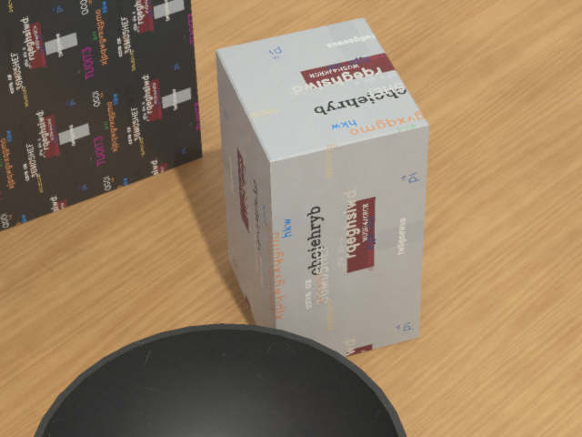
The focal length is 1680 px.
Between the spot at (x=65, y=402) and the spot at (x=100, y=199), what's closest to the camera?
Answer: The spot at (x=65, y=402)
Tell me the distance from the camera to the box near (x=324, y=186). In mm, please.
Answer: 651 mm
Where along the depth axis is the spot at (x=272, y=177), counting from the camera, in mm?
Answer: 639 mm
